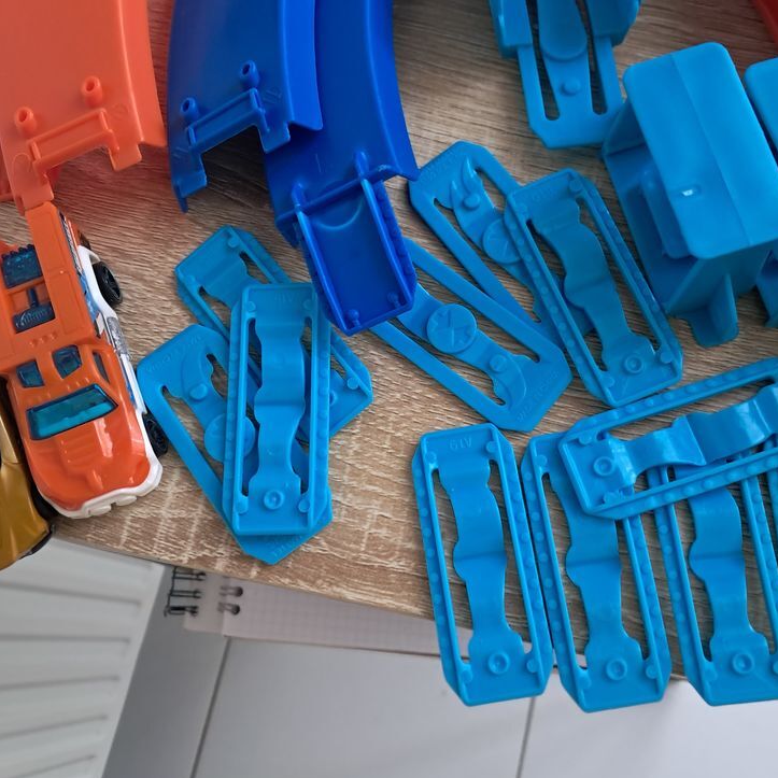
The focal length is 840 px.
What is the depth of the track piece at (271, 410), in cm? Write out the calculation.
Endpoints: (278, 284), (278, 536)
Actual size ≈ 6.4 cm
Apparent size = 536 − 284 = 252 px
Depth = focal length × actual size / apparent size = 840 × 6.4 / 252 = 21.3 cm
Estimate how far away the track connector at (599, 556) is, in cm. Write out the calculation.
Endpoints: (557, 434), (611, 709)
Actual size ≈ 7.0 cm
Apparent size = √((611 − 557)² + (709 − 434)²) = 280 px
Depth = focal length × actual size / apparent size = 840 × 7.0 / 280 = 21.0 cm
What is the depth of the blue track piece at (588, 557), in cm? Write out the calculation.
Endpoints: (558, 435), (612, 709)
Actual size ≈ 7.0 cm
Apparent size = √((612 − 558)² + (709 − 435)²) = 279 px
Depth = focal length × actual size / apparent size = 840 × 7.0 / 279 = 21.1 cm
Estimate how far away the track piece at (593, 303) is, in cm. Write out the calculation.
Endpoints: (541, 177), (650, 395)
Actual size ≈ 6.3 cm
Apparent size = √((650 − 541)² + (395 − 177)²) = 244 px
Depth = focal length × actual size / apparent size = 840 × 6.3 / 244 = 21.7 cm
